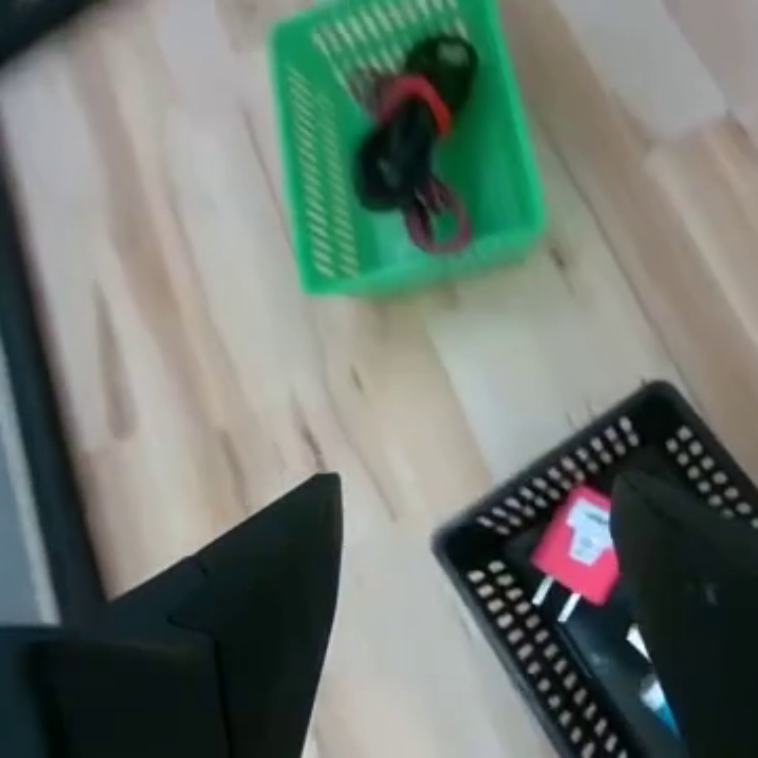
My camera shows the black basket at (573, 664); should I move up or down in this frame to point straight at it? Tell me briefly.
Nudge it down.
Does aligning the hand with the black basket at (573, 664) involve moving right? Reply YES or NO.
YES
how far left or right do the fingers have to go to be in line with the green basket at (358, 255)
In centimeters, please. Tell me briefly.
4.4 cm to the left to line up with the green basket at (358, 255).
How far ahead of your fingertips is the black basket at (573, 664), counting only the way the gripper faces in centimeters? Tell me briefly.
Around 13.5 cm to go.
